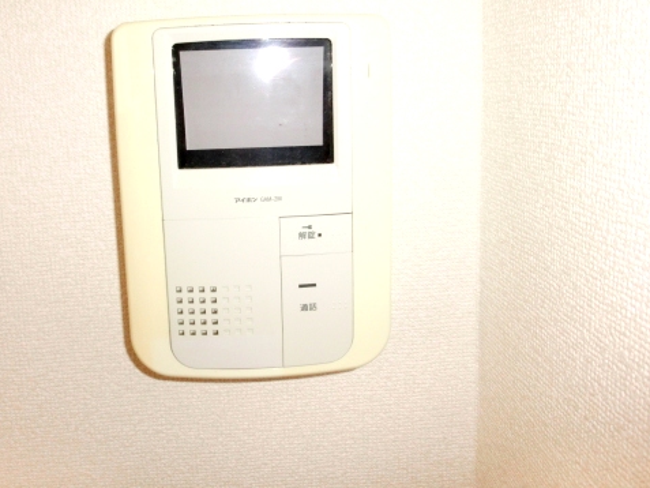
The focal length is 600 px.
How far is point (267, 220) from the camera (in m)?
0.36
